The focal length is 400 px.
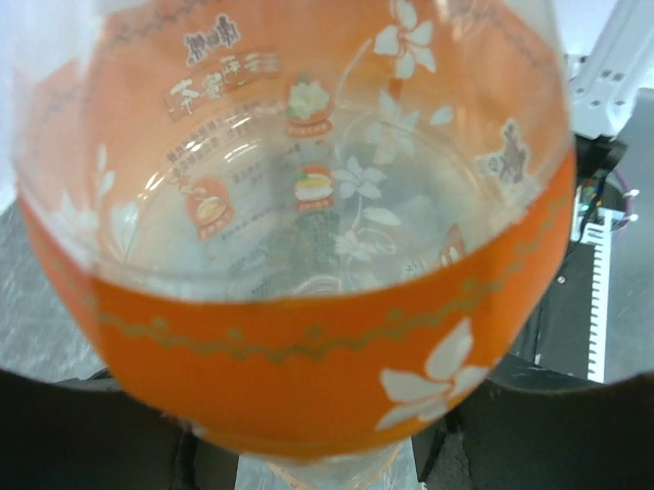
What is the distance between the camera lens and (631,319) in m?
0.44

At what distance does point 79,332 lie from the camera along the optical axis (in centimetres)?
49.7

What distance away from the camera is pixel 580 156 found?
410 mm

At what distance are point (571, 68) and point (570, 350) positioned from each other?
1.564 feet

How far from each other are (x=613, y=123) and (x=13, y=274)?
2.448 ft

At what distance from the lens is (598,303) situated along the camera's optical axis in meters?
0.45

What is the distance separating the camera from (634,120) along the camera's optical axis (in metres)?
0.60

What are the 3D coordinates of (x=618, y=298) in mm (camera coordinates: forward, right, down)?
(456, 329, 60)

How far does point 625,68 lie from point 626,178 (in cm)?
26.6

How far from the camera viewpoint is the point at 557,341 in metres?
0.44

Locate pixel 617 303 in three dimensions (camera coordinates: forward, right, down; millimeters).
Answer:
(453, 326, 65)

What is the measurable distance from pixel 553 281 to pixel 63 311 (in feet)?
2.01

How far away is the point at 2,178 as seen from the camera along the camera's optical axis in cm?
62.1

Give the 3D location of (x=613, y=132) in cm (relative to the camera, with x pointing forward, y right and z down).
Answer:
(37.6, 26.7, -10.9)

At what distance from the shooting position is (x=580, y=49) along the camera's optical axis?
25.91 inches

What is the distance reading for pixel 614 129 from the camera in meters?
0.37

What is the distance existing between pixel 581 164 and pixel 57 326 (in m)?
0.65
